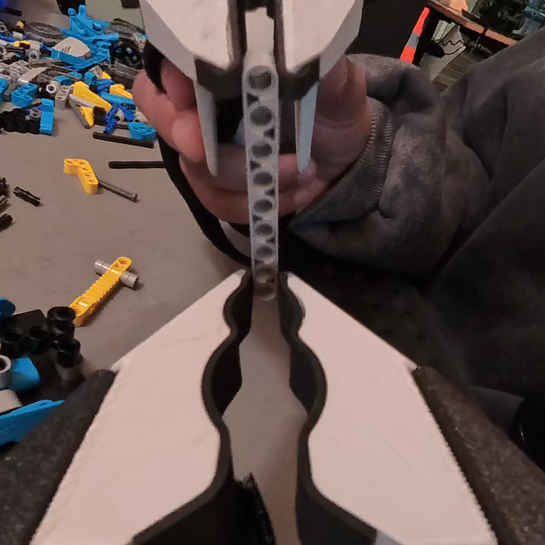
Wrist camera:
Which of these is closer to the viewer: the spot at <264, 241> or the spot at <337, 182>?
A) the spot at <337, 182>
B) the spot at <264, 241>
B
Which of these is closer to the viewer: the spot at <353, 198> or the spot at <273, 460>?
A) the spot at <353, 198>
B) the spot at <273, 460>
B
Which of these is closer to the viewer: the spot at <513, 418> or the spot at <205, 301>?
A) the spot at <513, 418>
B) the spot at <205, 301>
B
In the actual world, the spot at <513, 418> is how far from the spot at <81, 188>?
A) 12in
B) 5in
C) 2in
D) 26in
A
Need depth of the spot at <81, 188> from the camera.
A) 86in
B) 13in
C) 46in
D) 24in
B
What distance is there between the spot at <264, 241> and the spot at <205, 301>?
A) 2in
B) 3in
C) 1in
C
